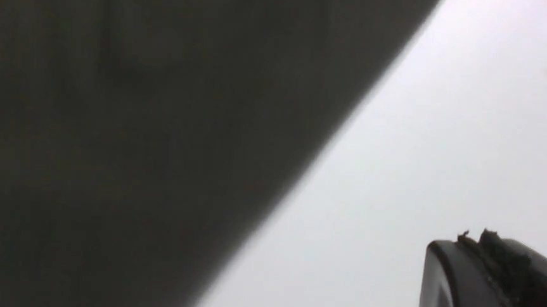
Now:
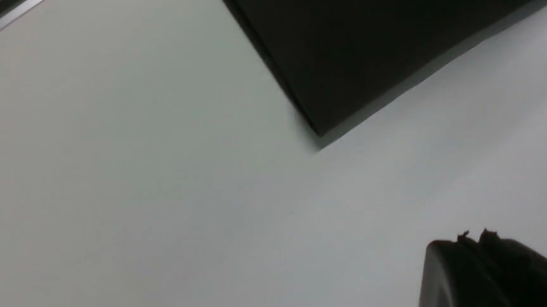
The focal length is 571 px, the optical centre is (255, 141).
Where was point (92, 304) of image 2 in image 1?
out of view
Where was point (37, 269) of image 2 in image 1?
out of view
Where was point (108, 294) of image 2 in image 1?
out of view
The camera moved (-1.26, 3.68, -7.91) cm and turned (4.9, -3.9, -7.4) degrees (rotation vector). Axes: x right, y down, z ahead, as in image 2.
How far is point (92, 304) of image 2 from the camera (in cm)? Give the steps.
Same point in image 1: out of view, so can't triangulate
Estimated depth ≈ 35.2 cm
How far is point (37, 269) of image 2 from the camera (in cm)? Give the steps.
Same point in image 1: out of view, so can't triangulate
Estimated depth ≈ 36.1 cm
